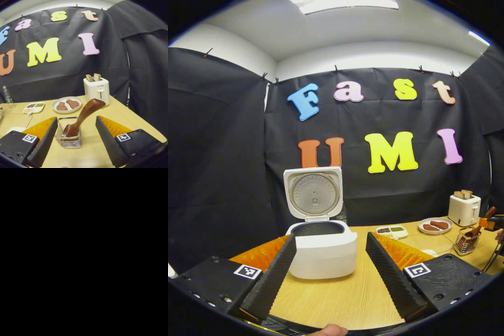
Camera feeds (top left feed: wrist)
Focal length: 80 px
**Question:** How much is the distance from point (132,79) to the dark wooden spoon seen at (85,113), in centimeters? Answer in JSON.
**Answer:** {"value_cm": 85.2}

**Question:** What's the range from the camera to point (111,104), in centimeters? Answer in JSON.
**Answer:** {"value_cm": 45.8}

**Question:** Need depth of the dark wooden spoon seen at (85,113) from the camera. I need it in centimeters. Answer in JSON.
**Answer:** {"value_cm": 16.6}

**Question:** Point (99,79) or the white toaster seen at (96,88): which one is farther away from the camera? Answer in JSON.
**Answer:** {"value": "point (99,79)"}

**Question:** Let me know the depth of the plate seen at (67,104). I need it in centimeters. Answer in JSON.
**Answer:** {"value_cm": 52.3}

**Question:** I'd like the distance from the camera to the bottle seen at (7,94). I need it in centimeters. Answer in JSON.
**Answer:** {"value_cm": 42.4}

